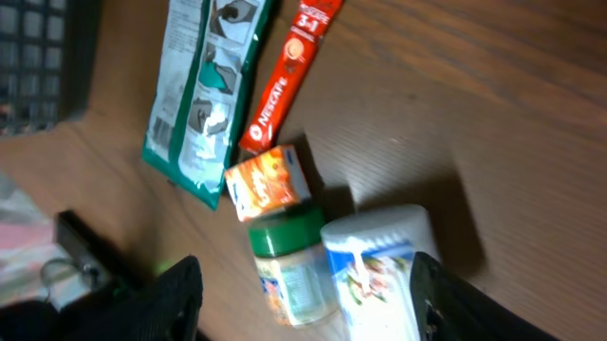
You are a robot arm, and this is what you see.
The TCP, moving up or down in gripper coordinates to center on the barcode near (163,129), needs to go 3.3 cm down.
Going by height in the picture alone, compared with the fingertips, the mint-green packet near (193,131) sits higher.
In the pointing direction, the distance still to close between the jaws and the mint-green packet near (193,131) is 22.8 cm.
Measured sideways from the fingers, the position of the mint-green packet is 11.1 cm left.
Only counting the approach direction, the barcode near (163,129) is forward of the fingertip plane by 26.5 cm.
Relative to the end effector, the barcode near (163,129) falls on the left.
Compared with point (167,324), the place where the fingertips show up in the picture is higher.
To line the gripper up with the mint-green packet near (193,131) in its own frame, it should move 11.1 cm left and 2.4 cm down.
